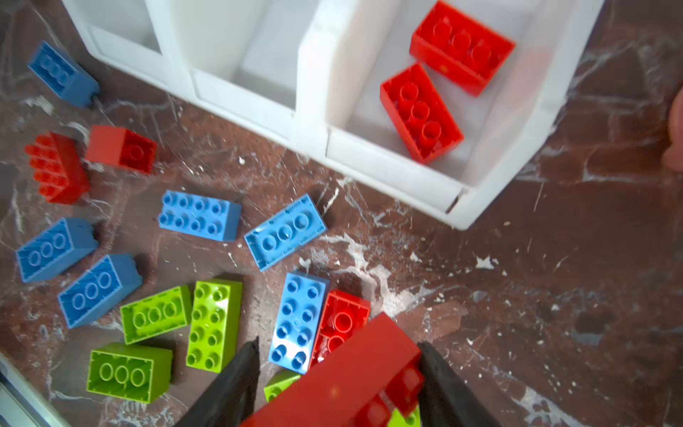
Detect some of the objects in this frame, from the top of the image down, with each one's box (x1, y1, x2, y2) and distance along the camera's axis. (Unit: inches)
1. white compartment box: [63, 0, 604, 229], 5.5 in
2. blue toy brick: [28, 41, 99, 108], 9.8 in
3. blue toy brick: [158, 191, 242, 242], 7.9 in
4. blue toy brick: [245, 194, 327, 272], 7.7 in
5. blue toy brick: [58, 254, 143, 329], 8.4 in
6. blue toy brick: [269, 271, 329, 374], 7.1 in
7. green toy brick: [186, 279, 242, 373], 7.5 in
8. green toy brick: [121, 286, 191, 344], 8.4 in
9. green toy brick: [87, 343, 173, 404], 8.0 in

